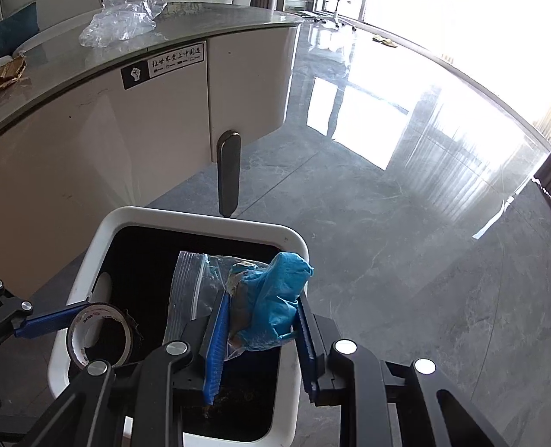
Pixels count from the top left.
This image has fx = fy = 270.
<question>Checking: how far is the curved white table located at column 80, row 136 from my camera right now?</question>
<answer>Around 0.224 m</answer>
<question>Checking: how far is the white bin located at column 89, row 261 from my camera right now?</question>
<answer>Around 0.196 m</answer>
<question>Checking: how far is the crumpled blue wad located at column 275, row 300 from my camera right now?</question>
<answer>Around 0.099 m</answer>
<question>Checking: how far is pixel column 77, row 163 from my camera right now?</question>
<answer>Around 0.240 m</answer>
